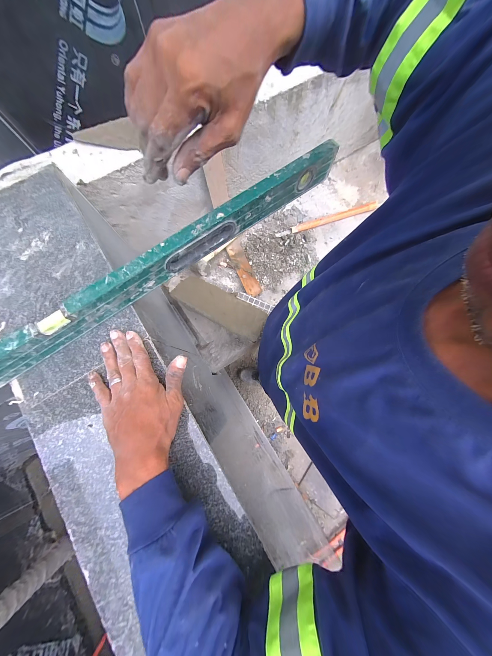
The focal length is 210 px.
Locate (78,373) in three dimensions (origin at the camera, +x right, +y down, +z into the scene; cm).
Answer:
(-25.2, 6.8, 31.8)

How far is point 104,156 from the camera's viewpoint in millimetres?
483

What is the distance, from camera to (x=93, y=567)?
0.27 m

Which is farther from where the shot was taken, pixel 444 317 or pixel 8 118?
pixel 8 118

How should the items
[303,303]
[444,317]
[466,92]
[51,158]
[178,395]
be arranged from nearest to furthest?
[444,317] → [466,92] → [178,395] → [303,303] → [51,158]

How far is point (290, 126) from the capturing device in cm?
64.8

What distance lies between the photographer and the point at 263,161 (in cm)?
69.3

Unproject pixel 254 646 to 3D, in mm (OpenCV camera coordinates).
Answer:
(8, 276, 184)

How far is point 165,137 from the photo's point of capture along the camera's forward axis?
0.17 m

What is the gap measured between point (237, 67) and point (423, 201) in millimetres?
190

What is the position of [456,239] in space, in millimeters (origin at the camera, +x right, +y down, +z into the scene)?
(157, -66, 157)

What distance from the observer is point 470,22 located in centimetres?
16.9

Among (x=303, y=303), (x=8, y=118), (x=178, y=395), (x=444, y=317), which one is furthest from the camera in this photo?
(x=8, y=118)

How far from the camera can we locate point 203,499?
0.28 m

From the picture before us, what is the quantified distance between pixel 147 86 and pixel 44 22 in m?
1.42

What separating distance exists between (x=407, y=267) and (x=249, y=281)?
0.65 m

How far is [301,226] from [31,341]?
87.3 centimetres

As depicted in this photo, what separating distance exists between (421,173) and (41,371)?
0.53 m

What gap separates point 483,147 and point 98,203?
668 mm

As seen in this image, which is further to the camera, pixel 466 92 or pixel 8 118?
pixel 8 118

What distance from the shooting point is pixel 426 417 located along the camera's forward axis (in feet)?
0.48

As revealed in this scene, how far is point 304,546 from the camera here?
3.840 ft

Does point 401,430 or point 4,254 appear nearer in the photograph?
point 401,430
